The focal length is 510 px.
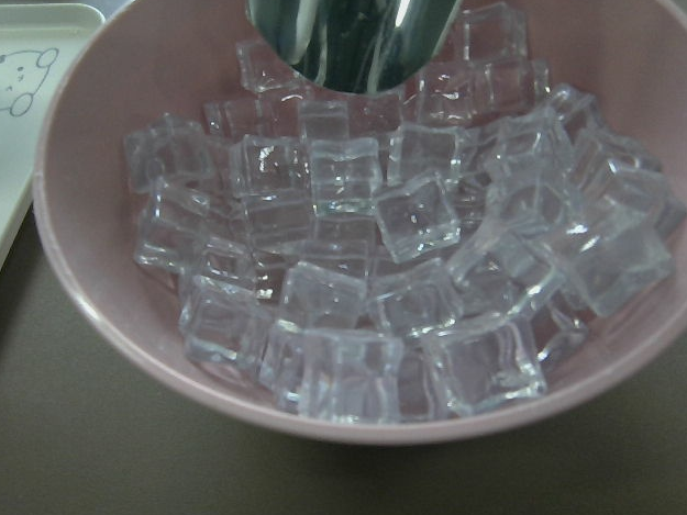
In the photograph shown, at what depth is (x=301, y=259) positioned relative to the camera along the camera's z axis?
0.596ft

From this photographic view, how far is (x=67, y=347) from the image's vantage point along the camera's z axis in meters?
0.213

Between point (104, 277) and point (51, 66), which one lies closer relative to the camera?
point (104, 277)

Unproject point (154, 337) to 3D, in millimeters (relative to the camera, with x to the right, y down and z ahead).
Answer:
(-55, 23, 147)

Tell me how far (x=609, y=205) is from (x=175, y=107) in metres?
0.158

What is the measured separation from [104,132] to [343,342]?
0.366 ft

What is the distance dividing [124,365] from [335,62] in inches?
5.68

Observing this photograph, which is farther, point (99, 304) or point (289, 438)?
point (289, 438)

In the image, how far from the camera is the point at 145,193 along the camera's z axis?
0.180 metres

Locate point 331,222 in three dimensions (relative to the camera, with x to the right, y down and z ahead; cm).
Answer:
(-0.4, -1.2, 18.1)

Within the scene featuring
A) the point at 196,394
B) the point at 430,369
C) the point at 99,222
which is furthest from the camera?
the point at 99,222

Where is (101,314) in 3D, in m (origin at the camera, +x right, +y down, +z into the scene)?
(-0.055, 0.013, 0.116)

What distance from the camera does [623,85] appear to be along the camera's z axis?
0.593ft

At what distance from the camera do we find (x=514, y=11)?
197mm

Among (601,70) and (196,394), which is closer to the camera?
(196,394)

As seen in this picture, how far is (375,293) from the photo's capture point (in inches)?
6.23

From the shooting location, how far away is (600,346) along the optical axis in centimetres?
13.5

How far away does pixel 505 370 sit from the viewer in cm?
13.0

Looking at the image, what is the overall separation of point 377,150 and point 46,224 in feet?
0.350

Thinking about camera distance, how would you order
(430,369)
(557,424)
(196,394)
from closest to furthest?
(196,394) < (430,369) < (557,424)

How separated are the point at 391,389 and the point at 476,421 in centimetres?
3.4

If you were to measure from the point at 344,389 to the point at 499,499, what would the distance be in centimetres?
8.3

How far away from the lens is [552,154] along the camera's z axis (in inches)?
6.36
